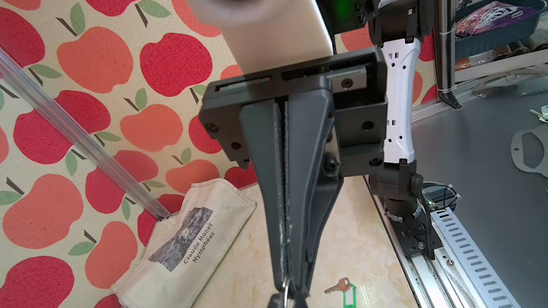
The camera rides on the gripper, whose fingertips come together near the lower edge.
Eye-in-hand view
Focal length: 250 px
Along the gripper's forward direction, how far do the fingertips have left to the green-tagged key @ [349, 305] in meters? Around 0.241 m to go.
Does the green-tagged key @ [349, 305] appear on the left or right relative to the tool tip? I'd say right.
